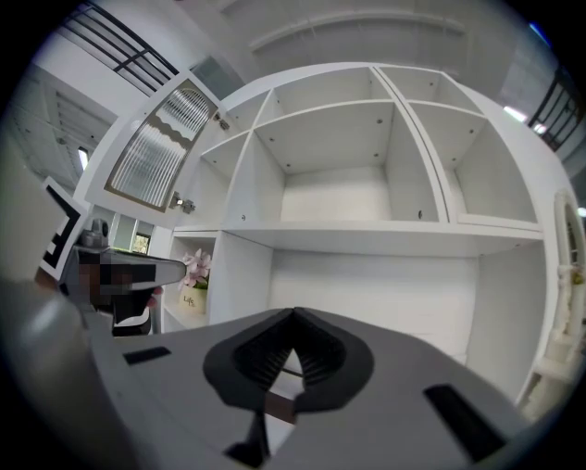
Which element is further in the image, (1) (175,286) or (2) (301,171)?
(2) (301,171)

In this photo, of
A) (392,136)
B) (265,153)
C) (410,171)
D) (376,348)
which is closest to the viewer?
(376,348)

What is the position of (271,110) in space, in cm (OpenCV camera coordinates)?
(-8.3, -47.5, 43.1)

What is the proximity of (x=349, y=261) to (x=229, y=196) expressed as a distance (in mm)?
363

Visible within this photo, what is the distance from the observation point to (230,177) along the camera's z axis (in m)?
0.613

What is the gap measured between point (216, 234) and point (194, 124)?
20.23 inches

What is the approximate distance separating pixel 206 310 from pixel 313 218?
0.400 meters

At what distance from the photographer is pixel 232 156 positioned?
1.548ft

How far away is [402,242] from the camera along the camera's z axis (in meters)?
0.207

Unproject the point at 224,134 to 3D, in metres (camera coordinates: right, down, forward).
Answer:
(-0.333, -0.485, 0.558)

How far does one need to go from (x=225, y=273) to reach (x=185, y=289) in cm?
21.6

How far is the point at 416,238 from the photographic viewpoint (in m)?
0.176

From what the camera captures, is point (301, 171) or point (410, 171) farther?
point (301, 171)

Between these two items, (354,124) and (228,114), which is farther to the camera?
(228,114)

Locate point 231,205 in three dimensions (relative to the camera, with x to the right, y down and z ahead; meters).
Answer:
(-0.141, -0.069, 0.307)

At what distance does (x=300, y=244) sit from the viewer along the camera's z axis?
1.120ft

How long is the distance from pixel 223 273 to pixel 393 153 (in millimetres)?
529

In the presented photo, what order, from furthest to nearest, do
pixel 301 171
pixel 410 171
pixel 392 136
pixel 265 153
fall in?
1. pixel 301 171
2. pixel 265 153
3. pixel 392 136
4. pixel 410 171

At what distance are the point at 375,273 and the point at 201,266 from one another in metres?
0.505

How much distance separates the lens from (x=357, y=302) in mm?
346

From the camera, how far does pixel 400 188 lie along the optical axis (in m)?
0.287

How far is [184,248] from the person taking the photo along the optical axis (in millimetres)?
419

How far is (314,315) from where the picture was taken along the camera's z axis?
0.087 metres
